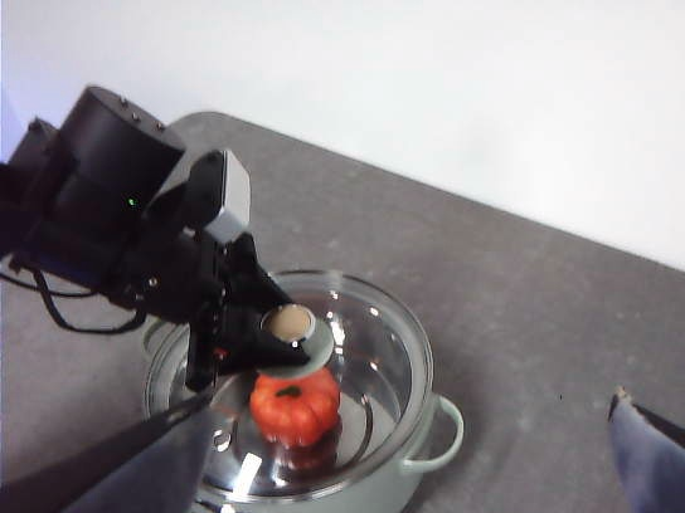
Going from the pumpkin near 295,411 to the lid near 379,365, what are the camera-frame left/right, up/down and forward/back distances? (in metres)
right by 0.069 / up by 0.032 / forward by 0.071
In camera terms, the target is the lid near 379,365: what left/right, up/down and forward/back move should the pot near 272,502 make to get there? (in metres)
right by 0.066 / up by 0.078 / forward by 0.160
